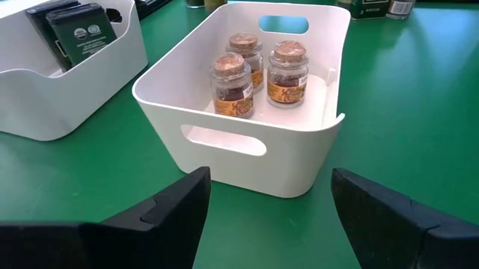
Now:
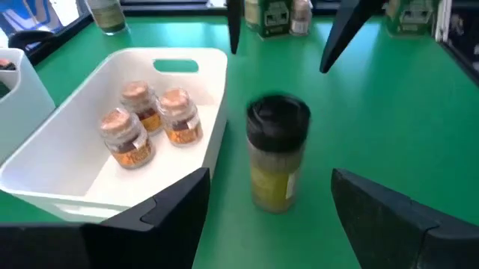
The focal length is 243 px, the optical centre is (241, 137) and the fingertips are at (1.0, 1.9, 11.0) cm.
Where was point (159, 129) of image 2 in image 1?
[260, 87]
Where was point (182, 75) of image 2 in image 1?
[289, 35]
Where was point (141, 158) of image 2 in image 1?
[244, 112]
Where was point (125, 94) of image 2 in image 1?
[234, 42]
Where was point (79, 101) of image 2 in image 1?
[192, 42]
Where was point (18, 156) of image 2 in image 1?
[147, 76]
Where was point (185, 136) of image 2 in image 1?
[291, 94]
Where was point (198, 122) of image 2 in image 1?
[305, 84]
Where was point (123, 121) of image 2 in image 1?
[238, 65]
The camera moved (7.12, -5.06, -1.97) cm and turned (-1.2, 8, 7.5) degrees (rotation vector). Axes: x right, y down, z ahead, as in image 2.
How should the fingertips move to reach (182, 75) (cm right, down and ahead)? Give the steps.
In image 1: (289, 35)
Lens distortion: small
Corrected for the turn = (289, 35) rotated by (1.2, -8, -7.5) degrees = (241, 27)
Parallax in x = 241 - 182 = 59 px
Pixels from centre = 241 - 241 = 0 px
Depth = (focal length * move right - pixels from centre * move ahead) / parallax = (243 * 7.12 - 0 * (-1.97)) / 59 = (1730.16 - 0) / 59 = 1730.16 / 59 = 29.3 cm
Right of the camera = (x - centre x) * depth / focal length = (182 - 241) * 29.3 / 243 = -7.1 cm
Down from the camera = (y - centre y) * depth / focal length = (75 - 137) * 29.3 / 243 = -7.5 cm
Offset = (right, down, depth) - fingertips = (-7.1, -7.5, 29.3) - (1.0, 1.9, 11.0) = (-8.1, -9.4, 18.3) cm
Between the fingers? no
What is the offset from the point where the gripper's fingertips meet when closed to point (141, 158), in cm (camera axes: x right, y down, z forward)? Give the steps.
In image 1: (244, 112)
Lens distortion: small
Corrected for the turn = (244, 112) rotated by (1.2, -8, -7.5) degrees = (206, 109)
Parallax in x = 206 - 141 = 65 px
Pixels from centre = 206 - 241 = -35 px
Depth = (focal length * move right - pixels from centre * move ahead) / parallax = (243 * 7.12 - (-35) * (-1.97)) / 65 = (1730.16 - 68.95) / 65 = 1661.21 / 65 = 25.6 cm
Right of the camera = (x - centre x) * depth / focal length = (141 - 241) * 25.6 / 243 = -10.5 cm
Down from the camera = (y - centre y) * depth / focal length = (158 - 137) * 25.6 / 243 = 2.2 cm
Offset = (right, down, depth) - fingertips = (-10.5, 2.2, 25.6) - (1.0, 1.9, 11.0) = (-11.5, 0.3, 14.6) cm
Between the fingers? no
